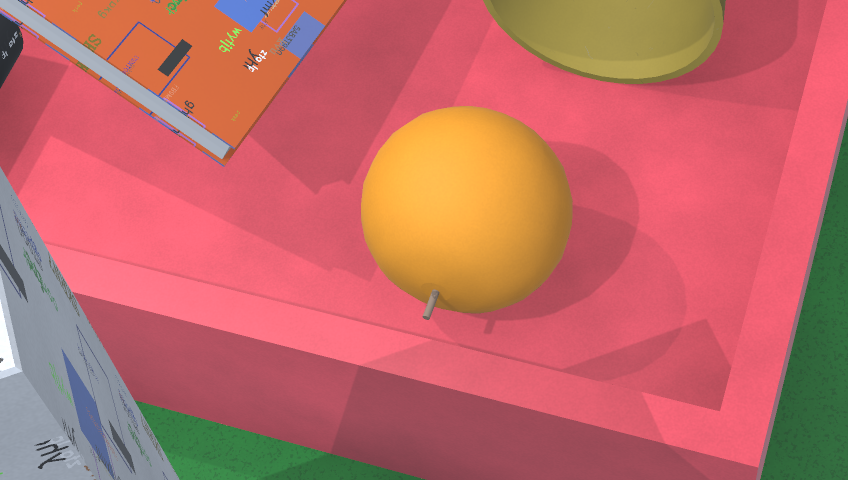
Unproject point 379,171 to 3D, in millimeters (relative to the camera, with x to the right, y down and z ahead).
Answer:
(-14, -22, 514)

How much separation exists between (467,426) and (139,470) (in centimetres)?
15.5

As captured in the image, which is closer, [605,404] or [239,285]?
[605,404]

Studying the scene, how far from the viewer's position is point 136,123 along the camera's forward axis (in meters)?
0.610

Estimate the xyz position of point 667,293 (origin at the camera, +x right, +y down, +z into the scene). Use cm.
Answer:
(8.4, 1.9, 54.7)

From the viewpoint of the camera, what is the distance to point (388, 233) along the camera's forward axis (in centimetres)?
50.8

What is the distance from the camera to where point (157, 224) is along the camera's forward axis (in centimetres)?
58.4

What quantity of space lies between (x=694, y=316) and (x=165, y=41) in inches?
7.96

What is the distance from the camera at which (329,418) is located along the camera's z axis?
504 mm

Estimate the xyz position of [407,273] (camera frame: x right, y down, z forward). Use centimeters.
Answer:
(-0.5, 1.1, 51.4)

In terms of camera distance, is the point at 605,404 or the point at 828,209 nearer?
the point at 605,404

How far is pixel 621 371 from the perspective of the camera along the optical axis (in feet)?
1.747

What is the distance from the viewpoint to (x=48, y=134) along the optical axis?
61.1 cm

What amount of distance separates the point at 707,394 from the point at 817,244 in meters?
0.073

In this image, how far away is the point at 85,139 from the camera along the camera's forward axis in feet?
1.995

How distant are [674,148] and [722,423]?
6.38 inches

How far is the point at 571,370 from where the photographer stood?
0.535 metres

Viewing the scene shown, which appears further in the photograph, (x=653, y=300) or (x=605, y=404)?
(x=653, y=300)

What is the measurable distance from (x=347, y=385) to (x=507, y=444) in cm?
5.1

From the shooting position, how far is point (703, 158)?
57.5cm

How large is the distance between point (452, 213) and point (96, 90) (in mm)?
193
